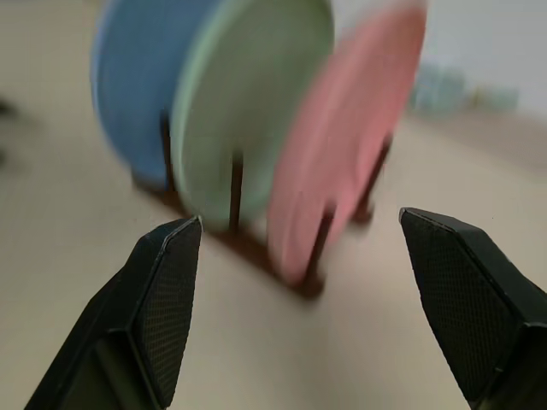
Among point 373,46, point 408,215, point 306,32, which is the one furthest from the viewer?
point 306,32

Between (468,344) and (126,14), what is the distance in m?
0.236

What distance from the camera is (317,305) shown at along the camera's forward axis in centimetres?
26.2

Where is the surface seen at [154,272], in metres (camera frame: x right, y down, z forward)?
(-0.023, 0.013, 0.066)

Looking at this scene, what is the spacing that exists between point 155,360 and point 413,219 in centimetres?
7.5

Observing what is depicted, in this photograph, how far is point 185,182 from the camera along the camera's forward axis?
8.25 inches

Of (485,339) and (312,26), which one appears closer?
(485,339)

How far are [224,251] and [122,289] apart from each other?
23.4 cm

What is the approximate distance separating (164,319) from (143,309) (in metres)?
0.010

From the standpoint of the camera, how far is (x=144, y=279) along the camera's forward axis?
6.4 centimetres

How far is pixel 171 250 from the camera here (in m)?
0.074

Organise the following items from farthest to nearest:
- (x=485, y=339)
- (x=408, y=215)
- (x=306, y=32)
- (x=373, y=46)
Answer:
(x=306, y=32)
(x=373, y=46)
(x=408, y=215)
(x=485, y=339)

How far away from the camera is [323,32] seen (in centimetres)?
25.7

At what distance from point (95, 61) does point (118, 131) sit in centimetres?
4.8

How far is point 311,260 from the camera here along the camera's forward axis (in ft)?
0.742

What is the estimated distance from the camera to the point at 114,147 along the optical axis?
23.9cm

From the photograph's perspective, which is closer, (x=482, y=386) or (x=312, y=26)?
(x=482, y=386)

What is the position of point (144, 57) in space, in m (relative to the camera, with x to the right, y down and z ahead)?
(-0.085, -0.099, 0.226)

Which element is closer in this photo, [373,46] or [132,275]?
[132,275]

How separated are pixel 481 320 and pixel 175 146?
170 mm

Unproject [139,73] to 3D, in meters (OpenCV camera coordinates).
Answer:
(-0.089, -0.090, 0.229)

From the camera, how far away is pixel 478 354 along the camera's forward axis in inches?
2.60

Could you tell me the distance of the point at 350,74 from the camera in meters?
0.138
